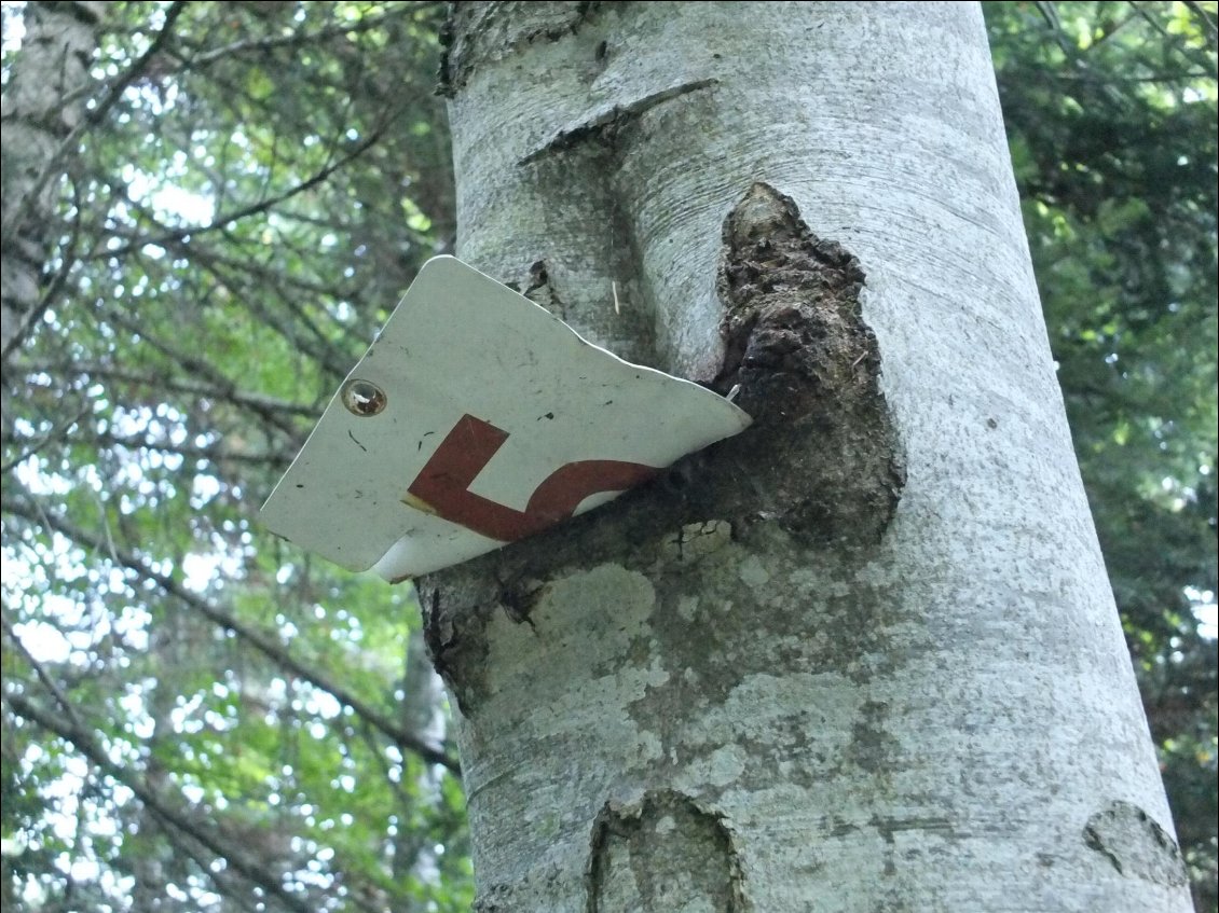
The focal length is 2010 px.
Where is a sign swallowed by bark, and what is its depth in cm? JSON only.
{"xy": [478, 432], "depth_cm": 59.3}
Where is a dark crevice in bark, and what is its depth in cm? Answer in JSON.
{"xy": [613, 121], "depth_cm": 69.6}
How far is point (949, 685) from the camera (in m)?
0.543
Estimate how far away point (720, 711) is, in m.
0.556
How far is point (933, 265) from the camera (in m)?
0.624
